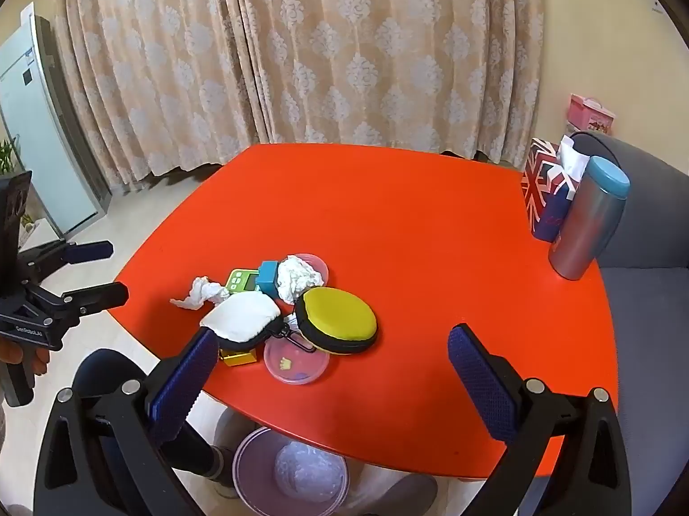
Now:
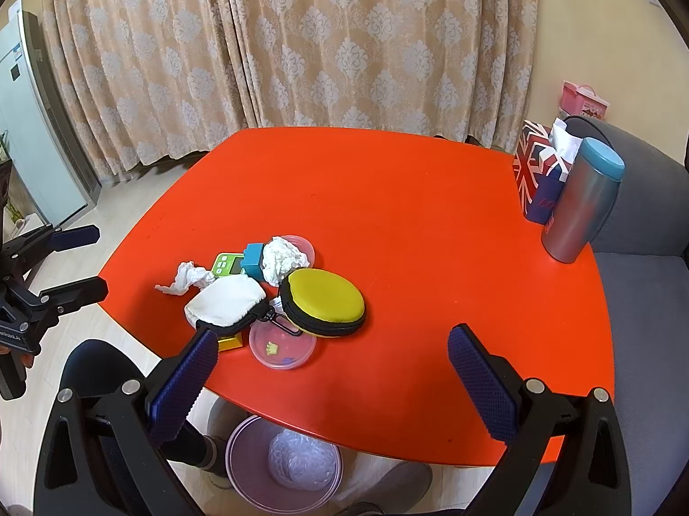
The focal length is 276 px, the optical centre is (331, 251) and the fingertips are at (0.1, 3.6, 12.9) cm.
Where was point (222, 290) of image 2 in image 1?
[237, 306]
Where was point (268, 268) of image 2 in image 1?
[283, 286]
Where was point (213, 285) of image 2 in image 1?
[227, 300]
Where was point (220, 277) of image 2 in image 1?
[235, 293]
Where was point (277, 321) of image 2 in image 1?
[292, 338]
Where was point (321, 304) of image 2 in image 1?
[335, 321]
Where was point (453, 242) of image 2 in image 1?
[462, 260]
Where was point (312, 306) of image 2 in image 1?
[325, 324]
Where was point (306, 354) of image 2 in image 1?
[319, 370]
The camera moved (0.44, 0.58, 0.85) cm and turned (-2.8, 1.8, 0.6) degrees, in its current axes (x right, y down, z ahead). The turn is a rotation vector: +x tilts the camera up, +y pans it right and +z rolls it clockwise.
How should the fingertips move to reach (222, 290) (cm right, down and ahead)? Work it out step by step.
In image 1: (237, 306)
Lens distortion: small
Corrected for the turn = (237, 306) rotated by (2.8, -1.8, -0.6) degrees = (229, 294)
Disparity in x = 229 - 222 = 7 px, too small to triangulate
Depth: about 26.9 cm
Right of the camera: about -11.3 cm
Down from the camera: about 4.0 cm
From the fingertips = (right, down, depth) - fingertips = (-11.3, 4.0, 26.9) - (0.1, 3.6, 12.9) = (-11.4, 0.4, 14.0) cm
Between the fingers? no
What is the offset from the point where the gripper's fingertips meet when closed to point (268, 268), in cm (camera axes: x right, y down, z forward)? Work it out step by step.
In image 1: (283, 286)
Lens distortion: small
Corrected for the turn = (283, 286) rotated by (2.8, -1.8, -0.6) degrees = (275, 273)
Disparity in x = 275 - 268 = 7 px, too small to triangulate
Depth: about 26.3 cm
Right of the camera = (x - centre x) * depth / focal length = (268 - 331) * 26.3 / 276 = -6.0 cm
Down from the camera = (y - centre y) * depth / focal length = (268 - 251) * 26.3 / 276 = 1.6 cm
From the fingertips = (right, down, depth) - fingertips = (-6.0, 1.6, 26.3) - (0.1, 3.6, 12.9) = (-6.1, -2.0, 13.4) cm
Between the fingers? no
